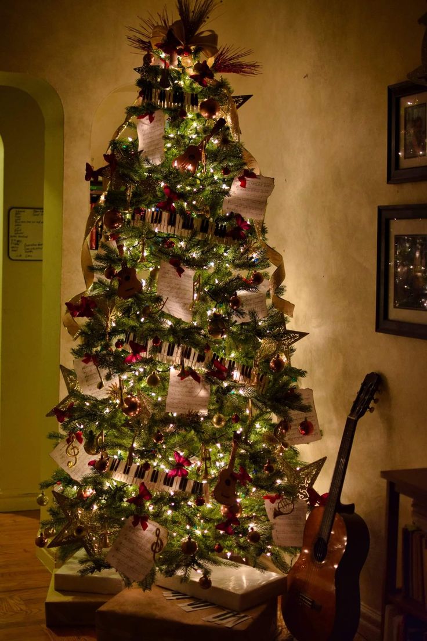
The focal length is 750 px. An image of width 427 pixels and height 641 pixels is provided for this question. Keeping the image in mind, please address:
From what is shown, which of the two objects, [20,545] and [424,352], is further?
[20,545]

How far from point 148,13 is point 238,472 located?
2355mm

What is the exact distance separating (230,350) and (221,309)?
166 mm

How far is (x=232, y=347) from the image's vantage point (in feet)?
9.59

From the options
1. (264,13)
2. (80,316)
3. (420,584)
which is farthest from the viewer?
(264,13)

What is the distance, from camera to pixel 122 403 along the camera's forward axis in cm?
285

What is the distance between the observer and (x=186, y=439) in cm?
287

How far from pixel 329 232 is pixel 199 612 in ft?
5.37

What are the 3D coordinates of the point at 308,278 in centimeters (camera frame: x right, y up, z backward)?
(44, 19, -343)

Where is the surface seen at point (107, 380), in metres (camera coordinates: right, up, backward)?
(-0.40, -0.22, -2.80)

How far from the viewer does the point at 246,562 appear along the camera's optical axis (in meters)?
3.30

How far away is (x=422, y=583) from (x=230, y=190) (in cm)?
155

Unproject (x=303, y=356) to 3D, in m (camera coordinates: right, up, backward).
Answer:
(0.42, -0.17, -3.49)

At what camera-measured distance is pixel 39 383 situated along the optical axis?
4.74 m

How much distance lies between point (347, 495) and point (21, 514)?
7.55ft

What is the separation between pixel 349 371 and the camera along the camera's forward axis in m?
3.11

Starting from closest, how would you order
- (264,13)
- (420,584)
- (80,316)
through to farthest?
(420,584), (80,316), (264,13)

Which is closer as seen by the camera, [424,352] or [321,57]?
[424,352]

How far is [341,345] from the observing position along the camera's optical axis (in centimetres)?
317

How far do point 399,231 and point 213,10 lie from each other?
1.79 metres

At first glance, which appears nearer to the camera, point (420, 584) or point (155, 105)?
point (420, 584)

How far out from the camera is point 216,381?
284cm

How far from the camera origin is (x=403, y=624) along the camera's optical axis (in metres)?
2.42
